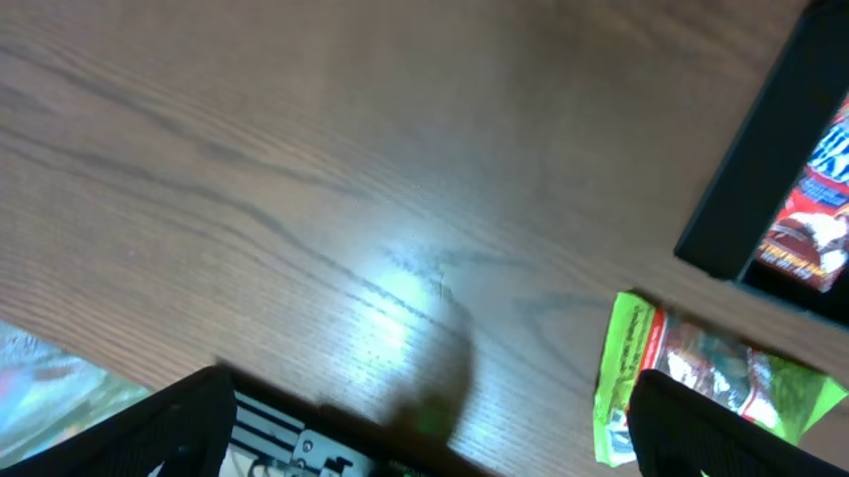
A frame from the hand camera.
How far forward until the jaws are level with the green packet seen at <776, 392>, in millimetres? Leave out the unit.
153
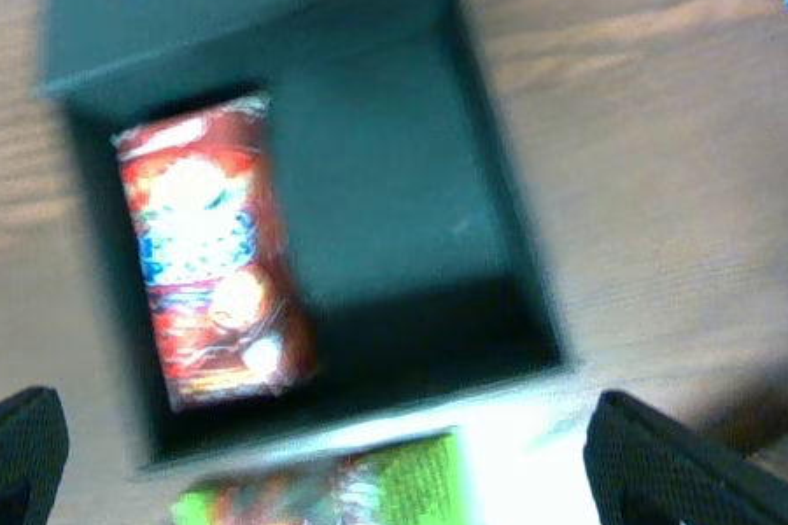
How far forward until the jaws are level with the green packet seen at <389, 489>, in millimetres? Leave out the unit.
132
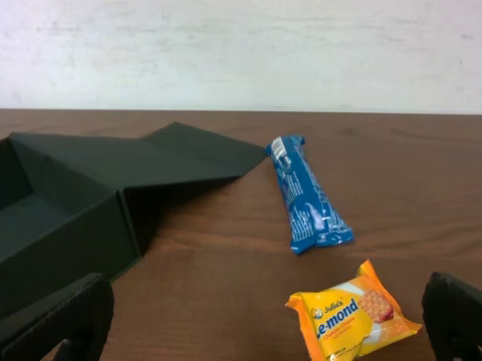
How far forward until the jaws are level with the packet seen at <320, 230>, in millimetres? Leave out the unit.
181
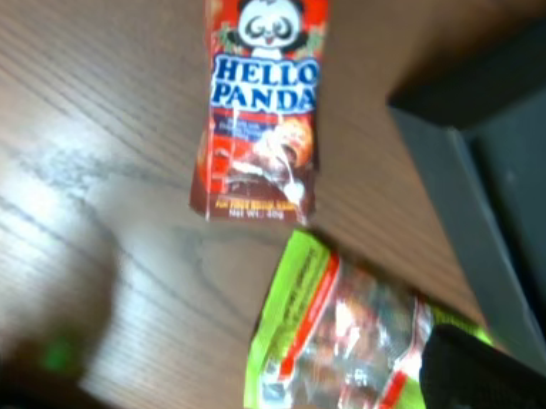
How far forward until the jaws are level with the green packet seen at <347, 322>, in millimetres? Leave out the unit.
160
